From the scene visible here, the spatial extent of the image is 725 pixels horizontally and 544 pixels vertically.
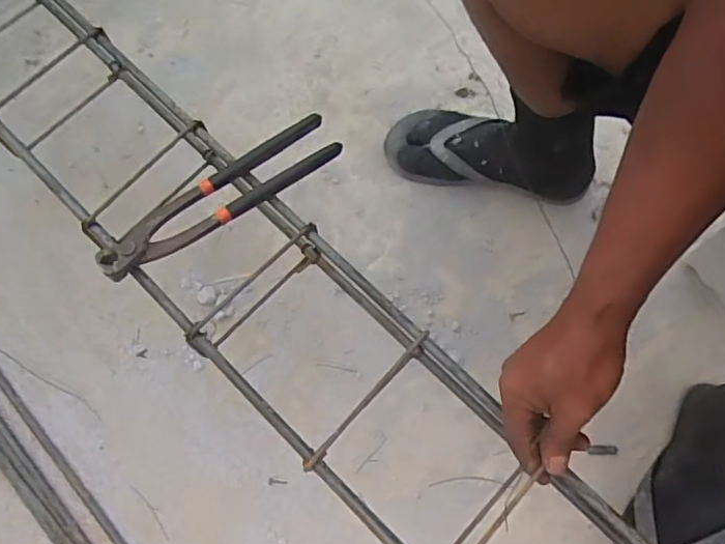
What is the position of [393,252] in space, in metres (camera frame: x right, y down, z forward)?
(0.038, -0.025, 0.749)

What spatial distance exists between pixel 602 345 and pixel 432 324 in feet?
1.07

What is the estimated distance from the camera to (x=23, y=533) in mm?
642

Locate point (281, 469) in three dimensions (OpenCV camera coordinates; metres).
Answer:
(-0.091, 0.220, 0.662)

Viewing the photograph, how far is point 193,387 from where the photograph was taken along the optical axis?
2.243ft

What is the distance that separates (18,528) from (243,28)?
0.67 metres

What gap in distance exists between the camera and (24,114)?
794 mm

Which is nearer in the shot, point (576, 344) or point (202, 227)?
point (576, 344)

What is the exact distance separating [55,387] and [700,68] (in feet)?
2.26

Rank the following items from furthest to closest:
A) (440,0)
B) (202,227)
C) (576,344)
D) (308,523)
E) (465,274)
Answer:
(440,0), (465,274), (308,523), (202,227), (576,344)

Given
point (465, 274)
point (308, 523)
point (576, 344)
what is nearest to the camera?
point (576, 344)

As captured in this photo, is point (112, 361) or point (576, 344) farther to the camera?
point (112, 361)

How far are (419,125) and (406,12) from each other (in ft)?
0.68

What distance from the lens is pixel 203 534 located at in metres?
0.64

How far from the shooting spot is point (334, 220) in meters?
0.76

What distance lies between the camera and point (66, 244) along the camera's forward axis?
2.390ft

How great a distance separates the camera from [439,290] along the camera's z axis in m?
0.73

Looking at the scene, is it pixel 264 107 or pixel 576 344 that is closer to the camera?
pixel 576 344

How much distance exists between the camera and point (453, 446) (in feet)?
2.22

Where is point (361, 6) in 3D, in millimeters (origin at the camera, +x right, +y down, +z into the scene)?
(-1, -386, 869)

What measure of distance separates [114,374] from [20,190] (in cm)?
27.4

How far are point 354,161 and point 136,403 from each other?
403mm

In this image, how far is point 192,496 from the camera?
0.65m
